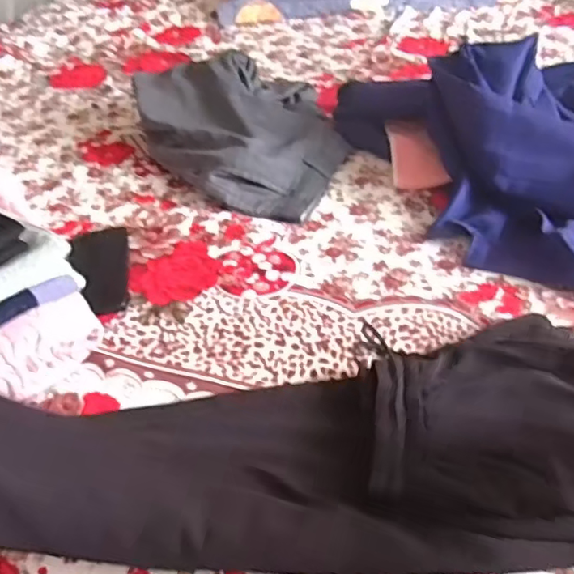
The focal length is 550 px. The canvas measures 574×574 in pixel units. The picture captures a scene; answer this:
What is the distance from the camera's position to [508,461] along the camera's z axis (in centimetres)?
43.6

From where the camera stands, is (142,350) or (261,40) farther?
(261,40)

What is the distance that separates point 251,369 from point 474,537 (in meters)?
0.27

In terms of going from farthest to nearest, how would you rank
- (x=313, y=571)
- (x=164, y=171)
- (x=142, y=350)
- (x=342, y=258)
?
(x=164, y=171) > (x=342, y=258) > (x=142, y=350) > (x=313, y=571)

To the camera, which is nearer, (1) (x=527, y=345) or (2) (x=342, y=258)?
(1) (x=527, y=345)

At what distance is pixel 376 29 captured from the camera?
4.038 feet

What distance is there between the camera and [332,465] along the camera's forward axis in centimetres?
44.8

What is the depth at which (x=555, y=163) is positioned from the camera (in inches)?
27.42

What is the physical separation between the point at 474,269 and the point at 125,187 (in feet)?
1.71

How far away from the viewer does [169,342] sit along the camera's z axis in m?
0.61

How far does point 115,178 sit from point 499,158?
55.9 cm

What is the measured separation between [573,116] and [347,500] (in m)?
0.58

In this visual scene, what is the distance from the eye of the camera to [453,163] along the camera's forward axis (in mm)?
753

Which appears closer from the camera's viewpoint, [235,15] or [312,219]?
[312,219]

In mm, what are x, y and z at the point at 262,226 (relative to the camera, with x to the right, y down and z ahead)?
(-33, -80, 767)

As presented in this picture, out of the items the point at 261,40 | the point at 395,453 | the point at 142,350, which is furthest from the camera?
the point at 261,40

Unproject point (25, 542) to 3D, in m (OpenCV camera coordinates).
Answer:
(-0.199, 0.195, 0.398)

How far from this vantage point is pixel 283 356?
58.8cm

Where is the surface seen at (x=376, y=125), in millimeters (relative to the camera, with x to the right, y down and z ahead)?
(141, -251, 890)

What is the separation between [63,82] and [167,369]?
809 mm

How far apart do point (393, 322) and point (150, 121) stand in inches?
19.58

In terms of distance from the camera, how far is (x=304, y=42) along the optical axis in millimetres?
1219

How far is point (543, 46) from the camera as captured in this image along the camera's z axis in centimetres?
111.1
